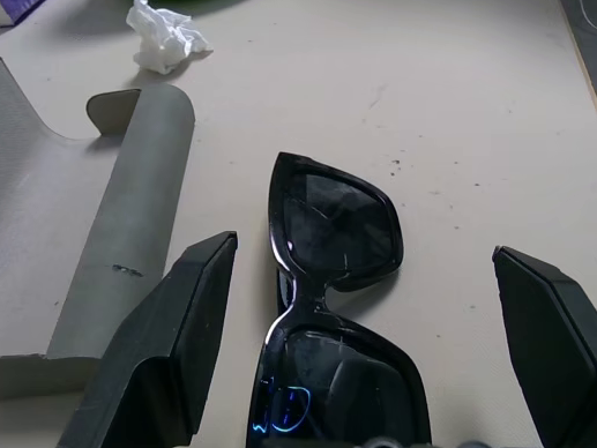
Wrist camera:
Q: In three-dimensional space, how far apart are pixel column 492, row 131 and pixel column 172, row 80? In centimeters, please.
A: 19.5 cm.
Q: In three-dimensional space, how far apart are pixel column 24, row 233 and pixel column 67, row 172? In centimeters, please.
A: 4.3 cm.
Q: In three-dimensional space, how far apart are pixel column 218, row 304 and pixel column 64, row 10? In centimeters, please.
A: 39.7 cm.
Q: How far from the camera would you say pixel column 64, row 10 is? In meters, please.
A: 0.401 m.
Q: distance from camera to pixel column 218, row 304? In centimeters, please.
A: 11.0 cm.
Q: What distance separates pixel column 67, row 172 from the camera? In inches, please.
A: 9.6 in.
